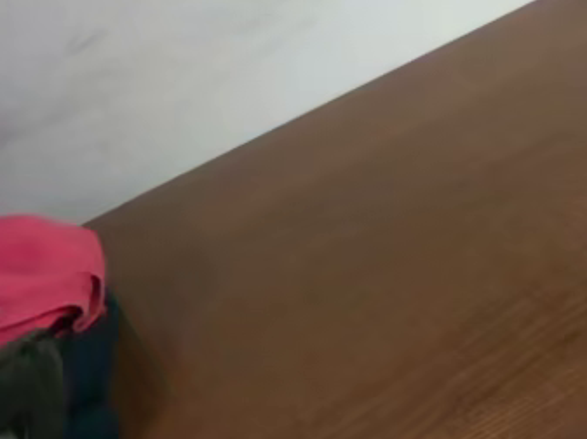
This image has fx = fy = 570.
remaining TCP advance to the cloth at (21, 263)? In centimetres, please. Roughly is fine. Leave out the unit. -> 21
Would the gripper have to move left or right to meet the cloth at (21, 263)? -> left
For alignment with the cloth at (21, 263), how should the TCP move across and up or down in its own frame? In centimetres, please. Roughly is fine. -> left by 20 and down by 14
